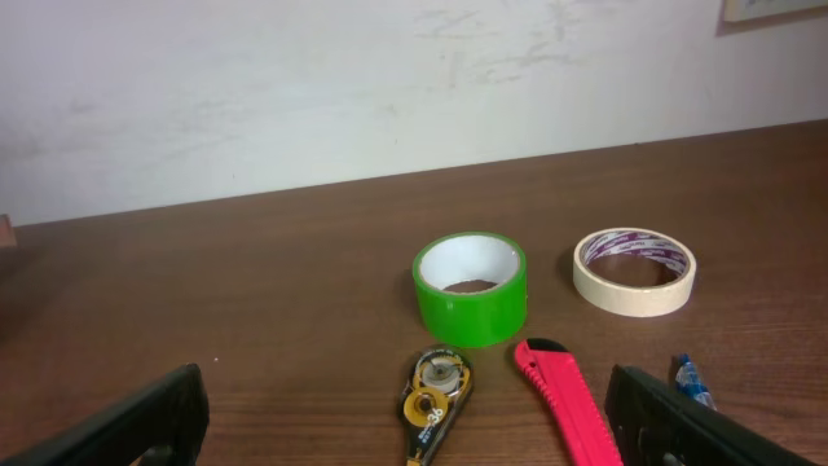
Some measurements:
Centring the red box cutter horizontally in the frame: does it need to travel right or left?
Left.

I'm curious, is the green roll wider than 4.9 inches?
Nope.

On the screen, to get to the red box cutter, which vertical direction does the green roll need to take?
Down.

